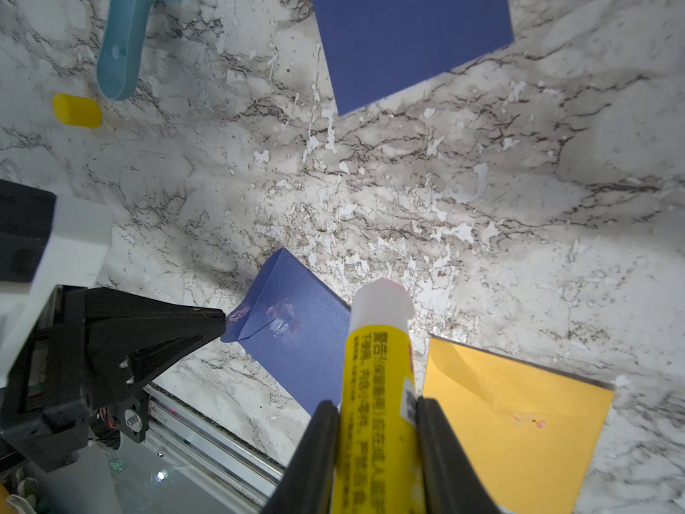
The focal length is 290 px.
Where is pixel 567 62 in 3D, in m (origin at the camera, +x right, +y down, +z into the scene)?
(0.117, -0.095, 0.138)

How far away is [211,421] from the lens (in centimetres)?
33.8

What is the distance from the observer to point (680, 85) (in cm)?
12.0

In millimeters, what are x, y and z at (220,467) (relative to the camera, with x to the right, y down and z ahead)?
(-138, 225, 346)

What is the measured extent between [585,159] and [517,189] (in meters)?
0.035

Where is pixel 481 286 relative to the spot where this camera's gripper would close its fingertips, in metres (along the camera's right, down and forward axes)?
(0.081, -0.032, 0.084)

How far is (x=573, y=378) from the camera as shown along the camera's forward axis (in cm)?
16.5

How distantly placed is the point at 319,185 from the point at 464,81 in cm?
11.4

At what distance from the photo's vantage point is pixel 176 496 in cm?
39.3

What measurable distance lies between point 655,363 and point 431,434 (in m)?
0.175

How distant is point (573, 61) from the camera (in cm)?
13.7

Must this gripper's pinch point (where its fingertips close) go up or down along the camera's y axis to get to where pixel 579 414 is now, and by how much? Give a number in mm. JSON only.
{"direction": "down", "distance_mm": 42}

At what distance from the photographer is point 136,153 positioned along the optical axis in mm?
299

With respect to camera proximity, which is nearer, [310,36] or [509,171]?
[509,171]

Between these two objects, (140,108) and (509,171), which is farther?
(140,108)

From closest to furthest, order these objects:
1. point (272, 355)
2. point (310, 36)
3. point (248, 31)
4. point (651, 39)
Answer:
point (651, 39), point (310, 36), point (248, 31), point (272, 355)

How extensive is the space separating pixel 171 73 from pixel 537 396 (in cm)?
36.5

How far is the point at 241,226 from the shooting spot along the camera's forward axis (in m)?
0.259

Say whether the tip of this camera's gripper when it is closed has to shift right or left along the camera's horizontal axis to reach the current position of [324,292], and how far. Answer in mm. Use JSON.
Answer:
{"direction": "left", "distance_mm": 24}

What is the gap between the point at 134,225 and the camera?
0.323 metres

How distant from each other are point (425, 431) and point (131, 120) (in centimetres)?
35.2

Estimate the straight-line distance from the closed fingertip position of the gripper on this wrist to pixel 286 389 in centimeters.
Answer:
19.7

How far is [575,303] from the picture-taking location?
0.157 meters

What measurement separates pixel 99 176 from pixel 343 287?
0.971 feet

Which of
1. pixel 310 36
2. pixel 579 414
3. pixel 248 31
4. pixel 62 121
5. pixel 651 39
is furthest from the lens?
pixel 62 121

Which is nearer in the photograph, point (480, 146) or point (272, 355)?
point (480, 146)

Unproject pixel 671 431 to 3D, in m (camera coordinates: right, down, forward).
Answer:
(0.190, 0.094, 0.147)
